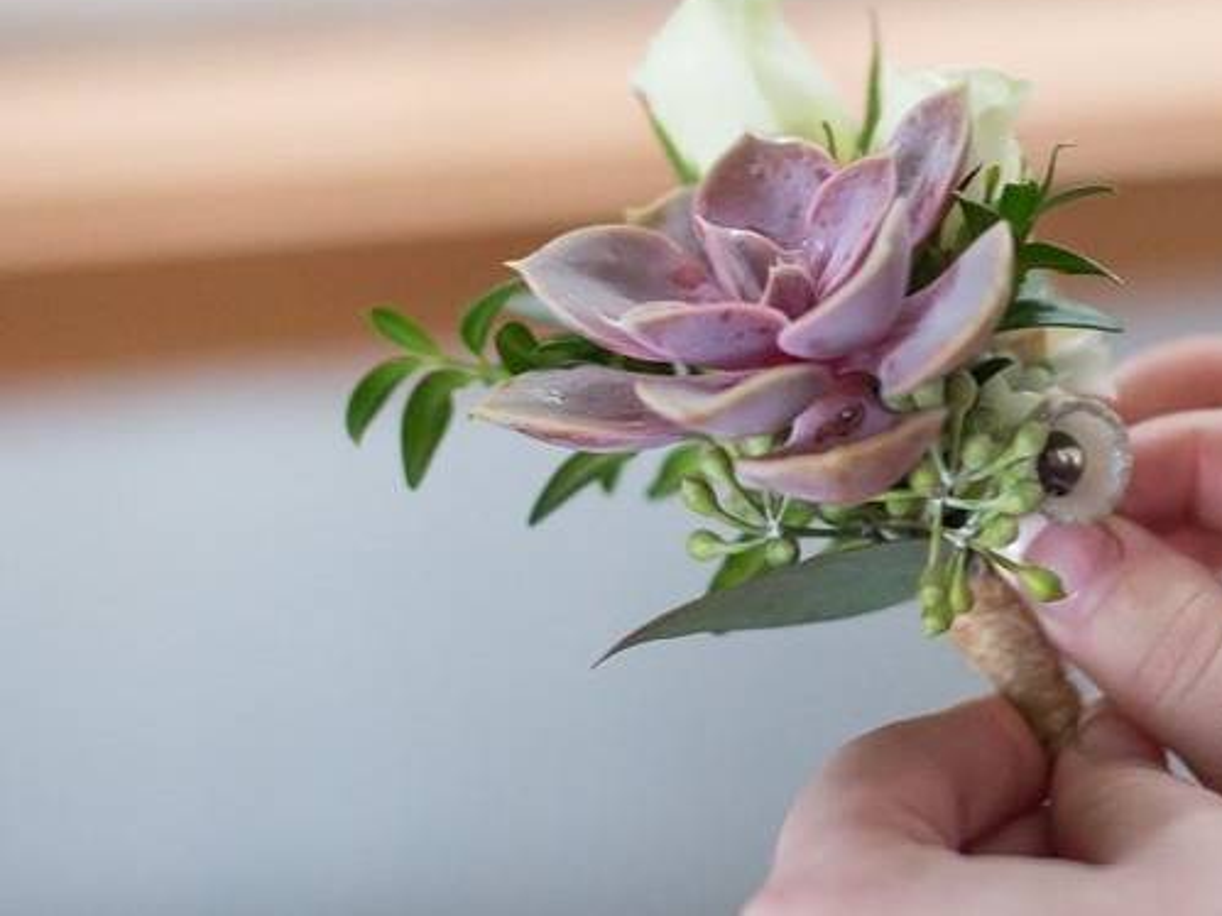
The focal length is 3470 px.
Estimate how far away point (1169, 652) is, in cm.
55.6
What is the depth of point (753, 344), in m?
0.496
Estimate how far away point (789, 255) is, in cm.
51.0
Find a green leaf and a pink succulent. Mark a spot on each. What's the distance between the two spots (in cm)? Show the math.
Green leaf: pixel (797, 596), depth ≈ 52.6 cm
Pink succulent: pixel (775, 309), depth ≈ 49.7 cm
Gap in the image plane ≈ 4.4 cm
Depth gap = 52.6 - 49.7 = 2.9 cm
Straight-line distance = sqrt(gap in the image plane^2 + depth gap^2) = sqrt(4.4^2 + 2.9^2) = 5.3 cm
